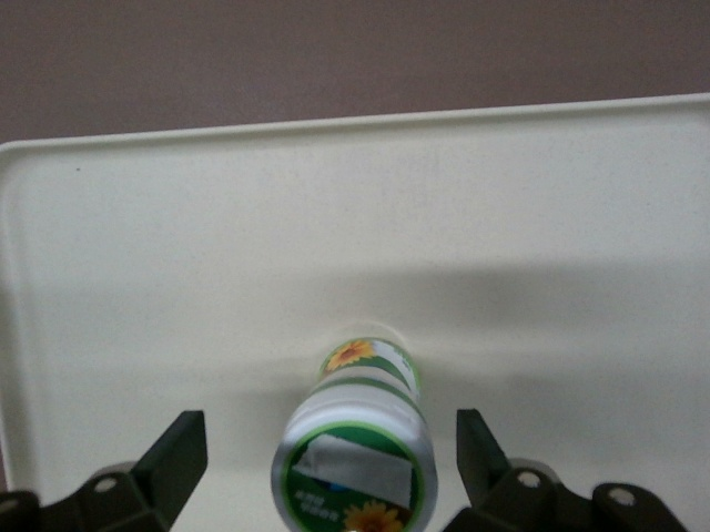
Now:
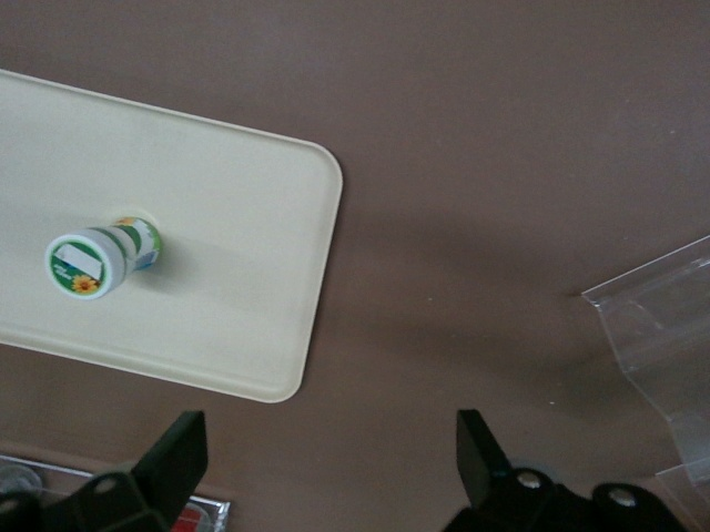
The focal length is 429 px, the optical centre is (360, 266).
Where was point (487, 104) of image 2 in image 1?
out of view
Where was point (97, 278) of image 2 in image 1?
[403, 503]
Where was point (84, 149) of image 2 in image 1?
[255, 236]
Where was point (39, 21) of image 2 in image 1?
[159, 44]
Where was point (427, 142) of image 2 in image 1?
out of view
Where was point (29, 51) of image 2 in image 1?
[147, 99]
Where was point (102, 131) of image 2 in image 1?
[283, 195]
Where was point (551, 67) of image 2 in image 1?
out of view
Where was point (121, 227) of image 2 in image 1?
[367, 364]
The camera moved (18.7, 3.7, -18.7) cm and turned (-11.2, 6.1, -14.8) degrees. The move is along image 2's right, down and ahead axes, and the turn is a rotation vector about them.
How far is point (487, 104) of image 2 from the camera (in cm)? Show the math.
Match in image 1: out of view, so can't triangulate
Depth: about 36.2 cm
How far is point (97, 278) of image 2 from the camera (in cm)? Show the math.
Match in image 1: (403, 503)
Lens distortion: small
With the camera's turn undone = (403, 503) rotated by (11.2, -6.1, 14.8) degrees = (309, 401)
Parallax in x = 309 - 97 = 212 px
Pixels from centre = 309 - 360 = -51 px
Depth = (focal length * move right - pixels from centre * move ahead) / parallax = (429 * 18.7 - (-51) * (-18.7)) / 212 = (8022.3 - 953.7) / 212 = 7068.6 / 212 = 33.3 cm
